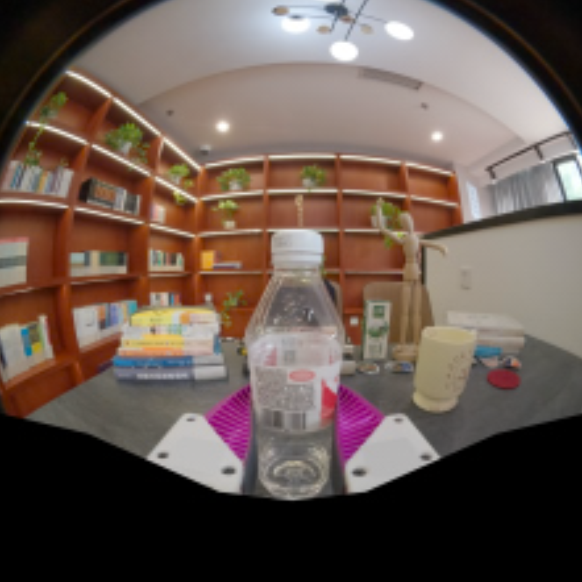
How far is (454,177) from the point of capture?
2.07 metres

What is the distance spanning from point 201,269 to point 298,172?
1.61 meters

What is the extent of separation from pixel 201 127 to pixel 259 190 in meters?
0.99

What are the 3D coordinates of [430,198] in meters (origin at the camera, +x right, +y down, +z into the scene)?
(1.638, -1.087, 2.184)

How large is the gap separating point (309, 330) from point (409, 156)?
3055 mm

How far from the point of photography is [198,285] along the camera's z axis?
260.2cm

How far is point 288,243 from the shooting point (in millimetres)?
115

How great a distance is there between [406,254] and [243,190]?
2.33 meters

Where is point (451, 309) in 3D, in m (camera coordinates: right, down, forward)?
(0.840, 0.096, 0.988)

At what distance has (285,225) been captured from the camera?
8.203 ft

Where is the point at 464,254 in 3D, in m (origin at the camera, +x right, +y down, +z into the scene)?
(0.829, -0.177, 0.855)

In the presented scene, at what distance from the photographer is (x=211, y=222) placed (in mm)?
2623

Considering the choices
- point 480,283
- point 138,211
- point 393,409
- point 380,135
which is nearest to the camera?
point 393,409

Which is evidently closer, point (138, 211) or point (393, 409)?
point (393, 409)

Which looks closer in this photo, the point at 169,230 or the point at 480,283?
the point at 480,283

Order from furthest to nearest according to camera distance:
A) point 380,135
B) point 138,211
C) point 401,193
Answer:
point 401,193, point 380,135, point 138,211

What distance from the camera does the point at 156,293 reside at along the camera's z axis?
200.2 centimetres

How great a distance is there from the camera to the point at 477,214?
791 mm

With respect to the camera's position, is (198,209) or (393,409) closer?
(393,409)

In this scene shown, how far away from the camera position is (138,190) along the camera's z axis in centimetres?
159.4

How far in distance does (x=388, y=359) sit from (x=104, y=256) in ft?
6.16

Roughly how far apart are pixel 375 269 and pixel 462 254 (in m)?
1.50

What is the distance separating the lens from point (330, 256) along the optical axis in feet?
8.07
